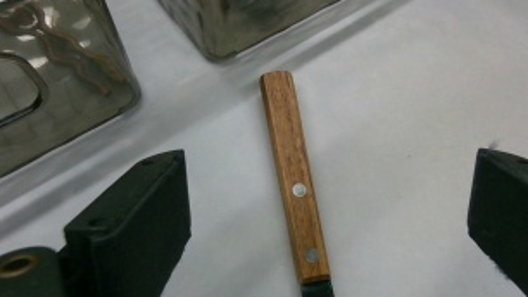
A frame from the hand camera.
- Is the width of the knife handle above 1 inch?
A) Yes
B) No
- B
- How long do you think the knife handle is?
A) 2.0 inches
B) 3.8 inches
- B
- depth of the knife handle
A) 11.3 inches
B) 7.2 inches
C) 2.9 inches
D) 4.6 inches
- B
